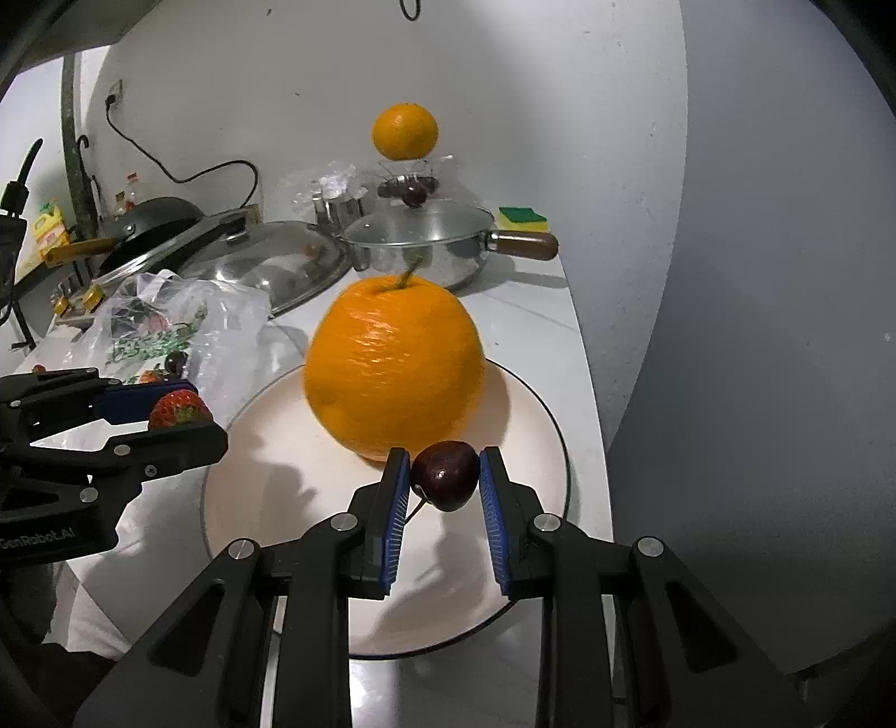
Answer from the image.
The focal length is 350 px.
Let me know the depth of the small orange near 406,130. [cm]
Around 38.4 cm.
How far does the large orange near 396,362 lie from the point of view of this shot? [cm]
Its depth is about 13.6 cm.
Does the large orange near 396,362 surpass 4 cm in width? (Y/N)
Y
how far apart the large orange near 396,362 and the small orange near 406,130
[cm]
Approximately 40.4 cm.
